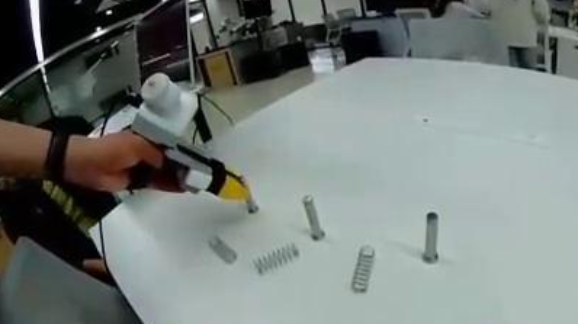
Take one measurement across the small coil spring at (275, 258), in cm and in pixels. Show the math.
True size: about 5.3 cm
Opposite edges: (256, 268), (296, 248)
Size in pixels = sqrt((296 - 256)^2 + (268 - 248)^2) = 45 px
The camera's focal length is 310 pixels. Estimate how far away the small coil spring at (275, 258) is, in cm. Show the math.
Depth = focal length * true size / size in pixels = 310 * 5.3 / 45 = 36.5 cm
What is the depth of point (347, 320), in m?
0.273
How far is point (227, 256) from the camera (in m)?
0.372
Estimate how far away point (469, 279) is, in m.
0.278
